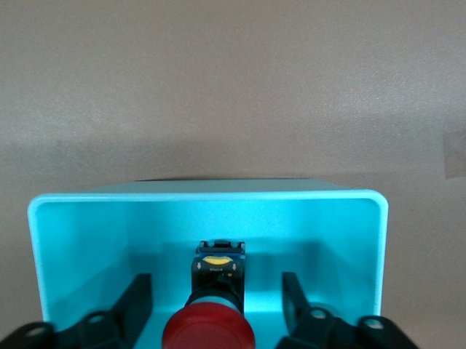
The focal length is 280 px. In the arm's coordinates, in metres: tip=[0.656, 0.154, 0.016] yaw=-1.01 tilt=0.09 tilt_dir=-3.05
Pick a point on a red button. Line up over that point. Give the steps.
Red button: pixel (207, 325)
Going straight down, the gripper lands at: (221, 265)
Gap right in the image ≈ 0.003 m
Gap up in the image ≈ 0.017 m (measured in the arm's xy plane; from this camera angle, the point appears below the landing spot)
Image right, in the arm's axes = (cos(yaw), sin(yaw)) = (cos(-1.01), sin(-1.01)) = (0.532, -0.847)
Image up, in the arm's axes = (-sin(yaw), cos(yaw)) = (0.847, 0.532)
Move = gap right × image right + gap up × image up = 0.003 × (0.532, -0.847) + 0.017 × (0.847, 0.532) = (0.016, 0.007) m
Goal = tip + move = (0.656, 0.154) + (0.016, 0.007) = (0.672, 0.161) m
Length of the move = √(0.016² + 0.007²) = 0.017 m
Lined up to begin with (within 0.02 m)? 0.017 < 0.02, so yes
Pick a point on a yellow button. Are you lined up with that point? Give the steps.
Yellow button: pixel (215, 261)
Going straight down, the gripper lands at: (221, 265)
Gap right in the image ≈ 0.002 m
Gap up in the image ≈ 0.024 m
Image right, in the arm's axes = (cos(yaw), sin(yaw)) = (cos(-1.01), sin(-1.01)) = (0.532, -0.847)
Image up, in the arm's axes = (-sin(yaw), cos(yaw)) = (0.847, 0.532)
Move = gap right × image right + gap up × image up = 0.002 × (0.532, -0.847) + 0.024 × (0.847, 0.532) = (0.021, 0.011) m
Goal = tip + move = (0.656, 0.154) + (0.021, 0.011) = (0.677, 0.165) m
Length of the move = √(0.021² + 0.011²) = 0.024 m
Lined up (within 0.02 m)? 0.024 ≥ 0.02, so no
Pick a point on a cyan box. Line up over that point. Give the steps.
Cyan box: pixel (321, 230)
Going straight down, the gripper lands at: (221, 265)
Gap right in the image ≈ 0.065 m
Gap up in the image ≈ 0.024 m
Image right, in the arm's axes = (cos(yaw), sin(yaw)) = (cos(-1.01), sin(-1.01)) = (0.532, -0.847)
Image up, in the arm's axes = (-sin(yaw), cos(yaw)) = (0.847, 0.532)
Move = gap right × image right + gap up × image up = 0.065 × (0.532, -0.847) + 0.024 × (0.847, 0.532) = (0.055, -0.042) m
Goal = tip + move = (0.656, 0.154) + (0.055, -0.042) = (0.711, 0.112) m
Length of the move = √(0.055² + (-0.042)²) = 0.069 m
Lined up to begin with (within 0.02 m)? 0.069 ≥ 0.02, so no
